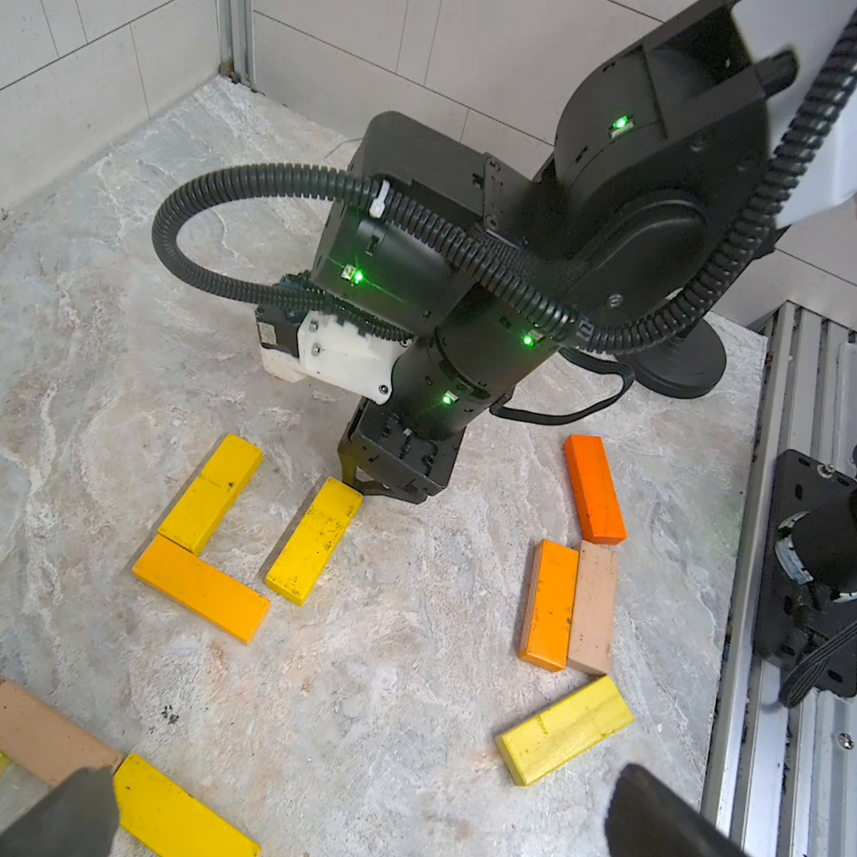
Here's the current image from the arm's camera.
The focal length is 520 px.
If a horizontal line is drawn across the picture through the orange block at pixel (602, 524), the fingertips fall below it.
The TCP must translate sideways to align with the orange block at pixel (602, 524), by 18.8 cm to the right.
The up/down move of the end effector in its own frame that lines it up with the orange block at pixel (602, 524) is 12.0 cm down.
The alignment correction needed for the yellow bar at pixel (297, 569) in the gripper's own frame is 4.4 cm to the left and 12.2 cm down.
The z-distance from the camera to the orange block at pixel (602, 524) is 40.4 cm.
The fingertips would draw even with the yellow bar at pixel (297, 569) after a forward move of 23.2 cm.
